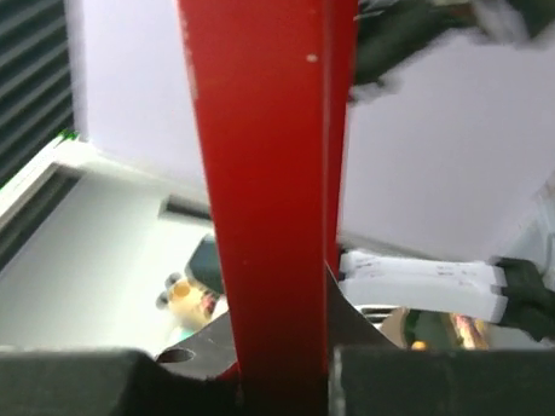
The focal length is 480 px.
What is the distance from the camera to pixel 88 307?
2.875 metres

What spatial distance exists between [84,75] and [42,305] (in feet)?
7.852

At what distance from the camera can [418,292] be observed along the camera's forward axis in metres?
0.579

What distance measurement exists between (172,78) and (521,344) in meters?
0.718

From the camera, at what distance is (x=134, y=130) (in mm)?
911

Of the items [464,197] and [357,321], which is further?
[464,197]

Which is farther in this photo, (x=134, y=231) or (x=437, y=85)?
(x=134, y=231)

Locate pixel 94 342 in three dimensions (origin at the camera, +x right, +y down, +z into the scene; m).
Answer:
(-1.016, 0.754, 2.748)

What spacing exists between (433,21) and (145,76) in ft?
1.860

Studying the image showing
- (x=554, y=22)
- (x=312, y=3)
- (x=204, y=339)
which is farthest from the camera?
(x=554, y=22)

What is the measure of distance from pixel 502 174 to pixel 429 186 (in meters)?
0.128

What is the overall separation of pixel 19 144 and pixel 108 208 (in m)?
0.683

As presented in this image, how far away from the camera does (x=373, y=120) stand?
80.0 centimetres

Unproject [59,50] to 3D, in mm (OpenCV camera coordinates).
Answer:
(-1337, -975, 3029)

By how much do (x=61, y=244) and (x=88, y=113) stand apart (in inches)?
97.33

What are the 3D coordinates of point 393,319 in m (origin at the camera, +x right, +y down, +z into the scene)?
(0.300, 0.288, 1.207)

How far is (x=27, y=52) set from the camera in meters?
2.816

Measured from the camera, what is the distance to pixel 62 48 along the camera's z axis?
304.7 centimetres

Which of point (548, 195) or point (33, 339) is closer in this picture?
point (548, 195)

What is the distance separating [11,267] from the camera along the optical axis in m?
3.014

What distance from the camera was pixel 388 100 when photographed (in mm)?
767

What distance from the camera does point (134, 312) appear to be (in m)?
2.873

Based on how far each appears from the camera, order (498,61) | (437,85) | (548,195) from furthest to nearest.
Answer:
1. (548,195)
2. (437,85)
3. (498,61)
